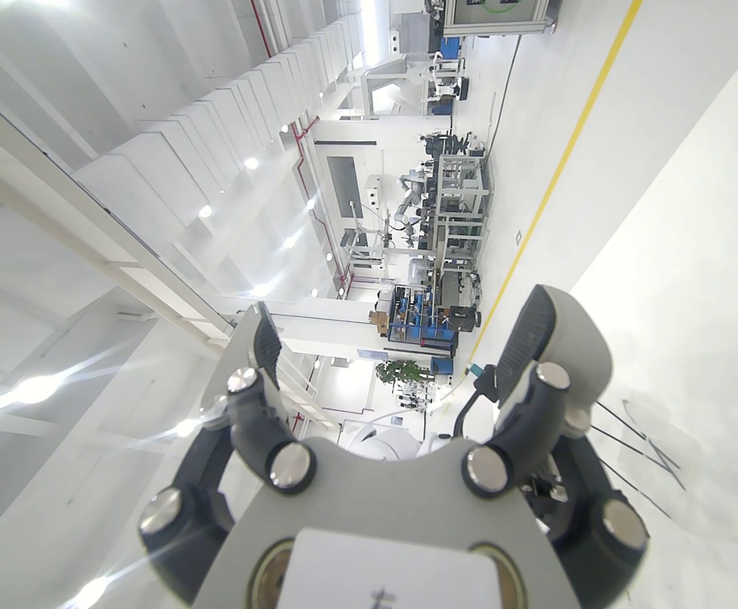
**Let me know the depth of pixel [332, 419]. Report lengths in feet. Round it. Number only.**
26

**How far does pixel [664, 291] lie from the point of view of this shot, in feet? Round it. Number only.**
1

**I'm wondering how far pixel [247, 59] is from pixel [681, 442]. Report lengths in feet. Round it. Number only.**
25

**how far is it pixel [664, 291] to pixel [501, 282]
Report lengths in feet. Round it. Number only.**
10

